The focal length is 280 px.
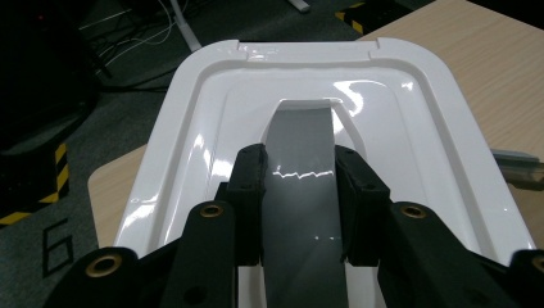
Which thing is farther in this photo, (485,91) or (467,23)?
(467,23)

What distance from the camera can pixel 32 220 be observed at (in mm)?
1126

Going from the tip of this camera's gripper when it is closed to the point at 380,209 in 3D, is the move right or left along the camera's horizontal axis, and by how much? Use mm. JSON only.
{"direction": "right", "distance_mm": 19}

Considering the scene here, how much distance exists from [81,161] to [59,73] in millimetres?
431

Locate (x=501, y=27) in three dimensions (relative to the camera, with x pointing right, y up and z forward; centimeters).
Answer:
(43.0, 23.5, 51.4)

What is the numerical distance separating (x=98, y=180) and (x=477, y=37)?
70.0 centimetres

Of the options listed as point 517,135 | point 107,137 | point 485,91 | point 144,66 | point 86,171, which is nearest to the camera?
point 517,135

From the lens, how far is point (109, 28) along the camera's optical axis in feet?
6.483

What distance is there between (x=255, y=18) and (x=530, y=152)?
174.9cm

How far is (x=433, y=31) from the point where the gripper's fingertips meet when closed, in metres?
0.572

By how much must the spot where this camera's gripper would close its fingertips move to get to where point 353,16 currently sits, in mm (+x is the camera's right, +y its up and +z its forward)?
(478, 818, 1518)

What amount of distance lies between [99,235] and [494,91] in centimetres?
61.6

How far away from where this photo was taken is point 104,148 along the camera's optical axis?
1.309 meters

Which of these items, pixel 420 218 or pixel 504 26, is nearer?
pixel 420 218

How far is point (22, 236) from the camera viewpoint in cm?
108.8

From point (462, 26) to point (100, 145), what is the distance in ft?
4.711

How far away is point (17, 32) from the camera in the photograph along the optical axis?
44.54 inches

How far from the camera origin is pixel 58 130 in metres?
1.408

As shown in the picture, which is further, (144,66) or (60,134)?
(144,66)

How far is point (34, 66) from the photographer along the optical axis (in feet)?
4.038

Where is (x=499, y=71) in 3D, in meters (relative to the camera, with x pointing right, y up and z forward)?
(0.375, 0.135, 0.451)

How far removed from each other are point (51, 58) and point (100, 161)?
0.515 m

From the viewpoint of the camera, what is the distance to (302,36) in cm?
162.5

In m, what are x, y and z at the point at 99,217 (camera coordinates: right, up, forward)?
(-0.240, -0.090, 0.387)

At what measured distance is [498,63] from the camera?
46.1cm

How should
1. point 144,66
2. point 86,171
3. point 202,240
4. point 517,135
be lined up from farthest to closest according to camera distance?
1. point 144,66
2. point 86,171
3. point 517,135
4. point 202,240

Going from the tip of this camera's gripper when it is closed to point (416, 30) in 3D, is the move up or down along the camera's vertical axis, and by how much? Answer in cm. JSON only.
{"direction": "up", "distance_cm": 24.9}
